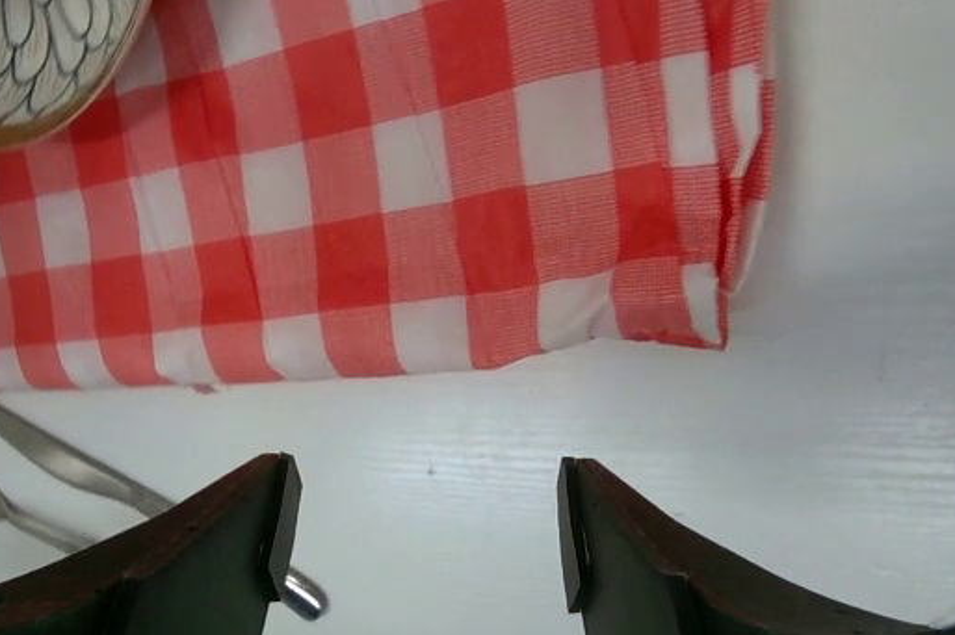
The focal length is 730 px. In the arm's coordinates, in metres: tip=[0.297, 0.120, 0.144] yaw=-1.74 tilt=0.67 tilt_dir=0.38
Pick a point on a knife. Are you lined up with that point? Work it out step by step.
Knife: at (65, 468)
Spot straight below the gripper: (557, 348)
Offset right in the picture ~ -0.268 m
Offset up in the picture ~ -0.101 m
Picture right, in the arm's axes = (cos(yaw), sin(yaw)) = (cos(-1.74), sin(-1.74)) = (-0.168, -0.986)
Picture up, in the arm's axes = (-sin(yaw), cos(yaw)) = (0.986, -0.168)
Move = offset right * picture right + offset up * picture up = -0.268 * (-0.168, -0.986) + (-0.101) * (0.986, -0.168) = (-0.055, 0.281) m
New position = tip + move = (0.297, 0.120) + (-0.055, 0.281) = (0.242, 0.401) m
Length of the move = sqrt((-0.055)**2 + 0.281**2) = 0.286 m
Lined up (within 0.02 m)? 0.286 >= 0.02, so no
